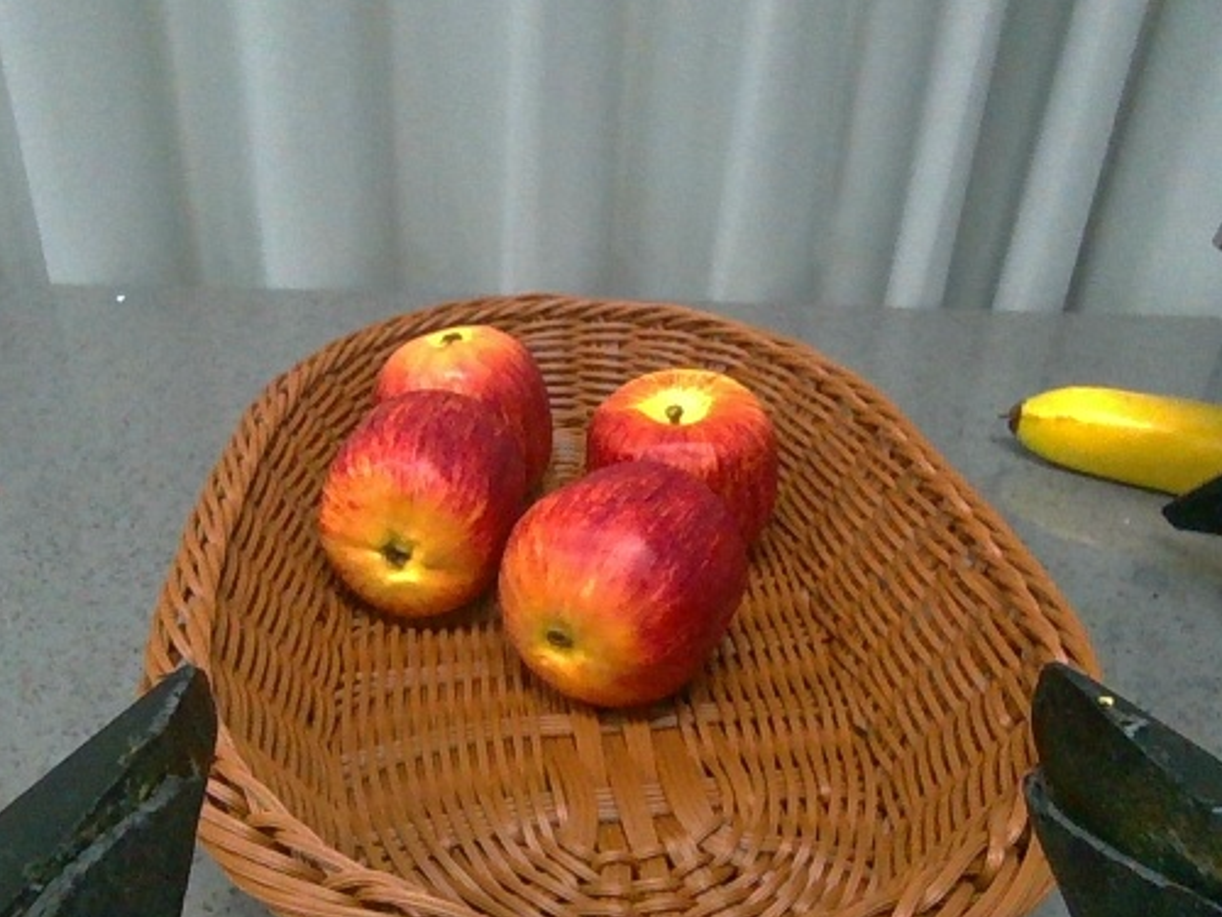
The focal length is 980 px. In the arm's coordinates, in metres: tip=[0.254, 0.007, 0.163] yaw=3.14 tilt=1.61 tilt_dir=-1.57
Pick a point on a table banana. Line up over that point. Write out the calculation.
Table banana: pixel (1130, 434)
Spot straight below the gripper: below the picture
Offset right in the picture ≈ 0.271 m
Offset up in the picture ≈ 0.313 m
Picture right, in the arm's axes = (cos(yaw), sin(yaw)) = (cos(3.14), sin(3.14)) = (-1.000, 0.002)
Picture up, in the arm's axes = (-sin(yaw), cos(yaw)) = (-0.002, -1.000)
Move = offset right × picture right + offset up × picture up = 0.271 × (-1.000, 0.002) + 0.313 × (-0.002, -1.000) = (-0.272, -0.312) m
New position = tip + move = (0.254, 0.007) + (-0.272, -0.312) = (-0.018, -0.305) m
Distance to move = √((-0.272)² + (-0.312)²) = 0.414 m
Lined up to begin with (within 0.02 m)? 0.414 ≥ 0.02, so no
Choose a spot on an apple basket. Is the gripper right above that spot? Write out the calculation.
Apple basket: pixel (595, 857)
Spot straight below the gripper: below the picture
Offset right in the picture ≈ 0.014 m
Offset up in the picture ≈ 0.095 m
Picture right, in the arm's axes = (cos(yaw), sin(yaw)) = (cos(3.14), sin(3.14)) = (-1.000, 0.002)
Picture up, in the arm's axes = (-sin(yaw), cos(yaw)) = (-0.002, -1.000)
Move = offset right × picture right + offset up × picture up = 0.014 × (-1.000, 0.002) + 0.095 × (-0.002, -1.000) = (-0.014, -0.095) m
New position = tip + move = (0.254, 0.007) + (-0.014, -0.095) = (0.240, -0.088) m
Distance to move = √((-0.014)² + (-0.095)²) = 0.096 m
Lined up (within 0.02 m)? 0.096 ≥ 0.02, so no
